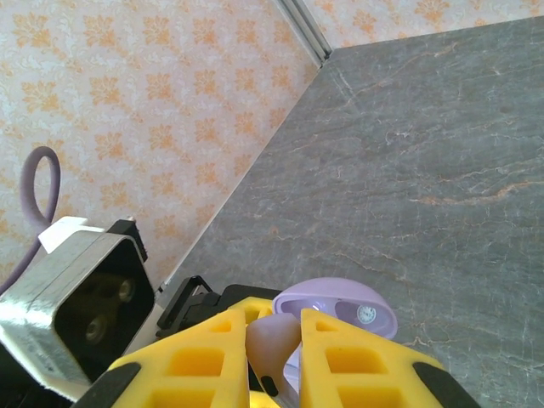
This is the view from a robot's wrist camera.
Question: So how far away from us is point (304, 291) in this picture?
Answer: 127 millimetres.

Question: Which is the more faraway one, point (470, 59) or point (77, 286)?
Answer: Point (470, 59).

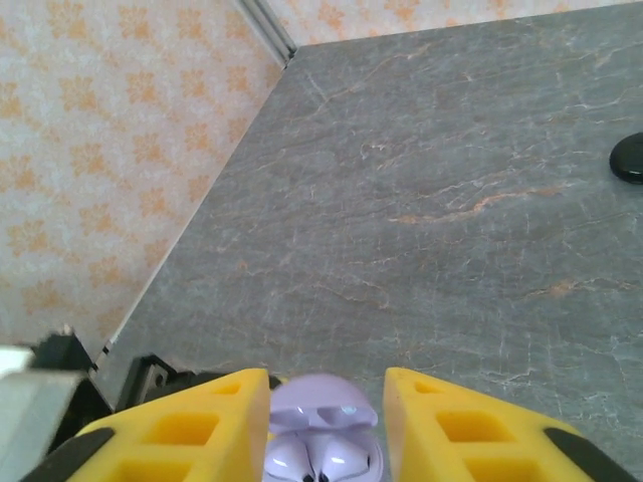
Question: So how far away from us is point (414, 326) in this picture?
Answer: 376 millimetres.

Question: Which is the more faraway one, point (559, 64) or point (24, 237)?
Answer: Point (24, 237).

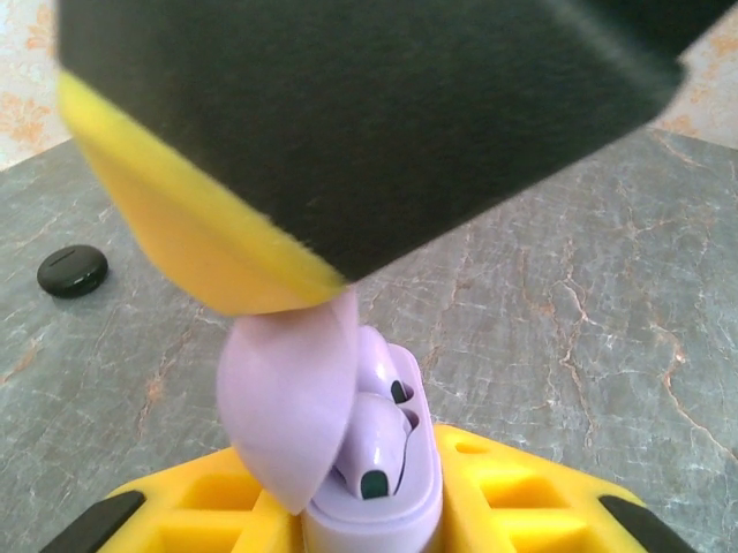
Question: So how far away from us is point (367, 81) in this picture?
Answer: 37 millimetres.

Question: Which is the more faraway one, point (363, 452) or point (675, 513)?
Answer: Point (675, 513).

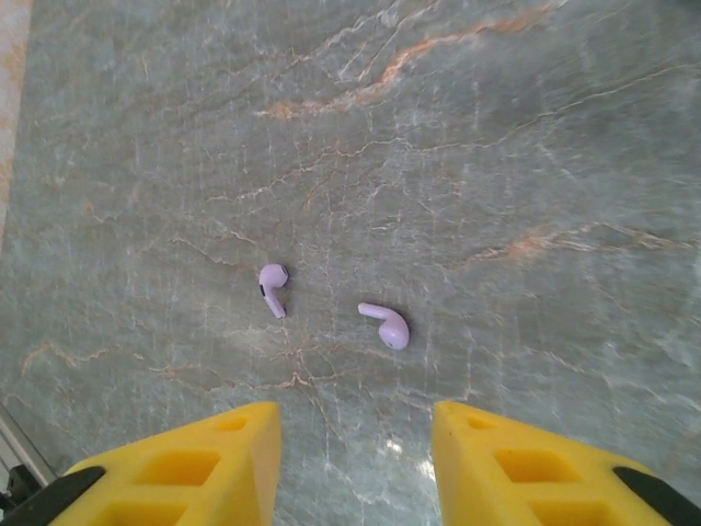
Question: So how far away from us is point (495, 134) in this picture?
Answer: 194 millimetres.

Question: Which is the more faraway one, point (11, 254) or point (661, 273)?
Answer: Point (11, 254).

